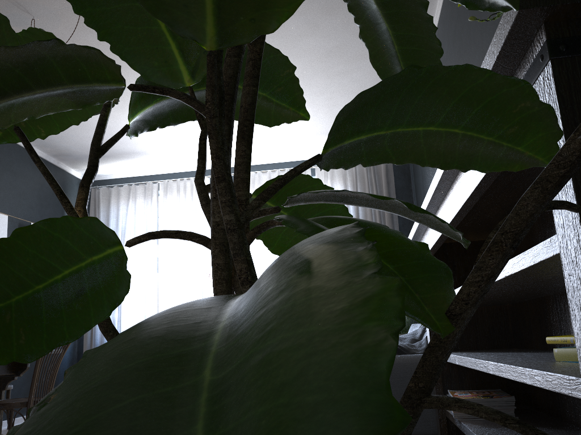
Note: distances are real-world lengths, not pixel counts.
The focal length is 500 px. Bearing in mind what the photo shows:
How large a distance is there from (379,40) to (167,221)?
5939 millimetres

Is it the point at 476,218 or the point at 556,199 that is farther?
the point at 476,218

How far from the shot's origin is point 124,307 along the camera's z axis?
6.18 meters

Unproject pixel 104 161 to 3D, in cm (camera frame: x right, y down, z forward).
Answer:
(-231, -80, 625)

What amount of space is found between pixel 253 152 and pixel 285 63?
565 centimetres

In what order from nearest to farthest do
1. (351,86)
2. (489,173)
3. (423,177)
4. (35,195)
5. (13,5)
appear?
(489,173) < (13,5) < (351,86) < (423,177) < (35,195)

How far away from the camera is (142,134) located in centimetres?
553

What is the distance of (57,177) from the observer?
6187 millimetres

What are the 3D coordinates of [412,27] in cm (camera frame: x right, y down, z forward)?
(13, -22, 55)

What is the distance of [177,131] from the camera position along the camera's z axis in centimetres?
550

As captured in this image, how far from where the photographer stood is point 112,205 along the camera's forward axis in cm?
650

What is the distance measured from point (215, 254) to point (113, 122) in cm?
525

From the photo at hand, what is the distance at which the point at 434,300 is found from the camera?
1.00 ft

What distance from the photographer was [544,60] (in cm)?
74

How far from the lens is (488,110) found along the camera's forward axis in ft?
1.33

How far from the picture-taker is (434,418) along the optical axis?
2.38m

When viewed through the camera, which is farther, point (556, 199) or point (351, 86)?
point (351, 86)

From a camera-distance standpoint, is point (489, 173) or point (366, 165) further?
point (489, 173)

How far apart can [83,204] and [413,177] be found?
5.78 m

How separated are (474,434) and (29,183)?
5447 mm

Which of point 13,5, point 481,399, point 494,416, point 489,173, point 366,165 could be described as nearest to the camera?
point 494,416

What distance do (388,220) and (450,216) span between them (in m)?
4.34

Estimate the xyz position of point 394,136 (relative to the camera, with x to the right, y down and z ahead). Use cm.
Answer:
(9, -7, 42)
